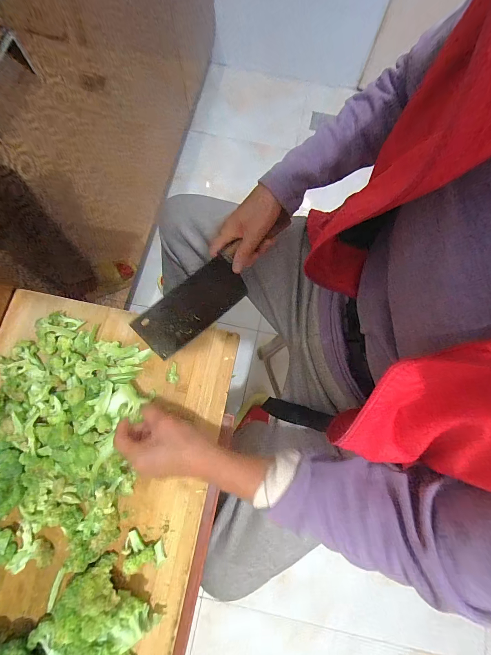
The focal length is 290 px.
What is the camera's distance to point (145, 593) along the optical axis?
0.390 meters

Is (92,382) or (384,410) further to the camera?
(92,382)

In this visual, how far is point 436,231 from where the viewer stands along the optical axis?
0.197m

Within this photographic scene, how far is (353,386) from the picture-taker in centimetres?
35.5

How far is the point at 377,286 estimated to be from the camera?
276mm

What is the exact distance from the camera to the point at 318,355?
39.9 cm

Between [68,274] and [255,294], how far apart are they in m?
0.728

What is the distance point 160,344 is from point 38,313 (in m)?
0.250

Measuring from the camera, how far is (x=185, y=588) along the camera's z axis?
395 mm

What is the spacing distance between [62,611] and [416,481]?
16.97 inches

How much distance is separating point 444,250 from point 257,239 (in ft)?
0.799

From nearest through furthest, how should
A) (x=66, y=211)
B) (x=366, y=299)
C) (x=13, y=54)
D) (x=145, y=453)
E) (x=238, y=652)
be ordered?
(x=366, y=299), (x=145, y=453), (x=13, y=54), (x=66, y=211), (x=238, y=652)

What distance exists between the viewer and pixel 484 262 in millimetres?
180

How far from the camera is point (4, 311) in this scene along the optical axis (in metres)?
0.483

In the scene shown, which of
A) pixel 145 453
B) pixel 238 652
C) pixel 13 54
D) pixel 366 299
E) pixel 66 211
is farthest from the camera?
pixel 238 652

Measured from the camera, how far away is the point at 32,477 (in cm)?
39.4

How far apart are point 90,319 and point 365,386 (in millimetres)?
436

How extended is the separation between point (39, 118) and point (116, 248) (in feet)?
1.189

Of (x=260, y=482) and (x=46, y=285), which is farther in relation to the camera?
(x=46, y=285)

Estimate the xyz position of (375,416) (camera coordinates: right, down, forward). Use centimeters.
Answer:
(10.8, 7.4, 24.0)

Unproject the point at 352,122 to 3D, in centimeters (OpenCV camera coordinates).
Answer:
(13.0, -24.7, 34.9)

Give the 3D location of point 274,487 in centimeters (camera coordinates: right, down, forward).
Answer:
(3.0, 16.4, 29.7)

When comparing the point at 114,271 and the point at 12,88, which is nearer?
the point at 12,88
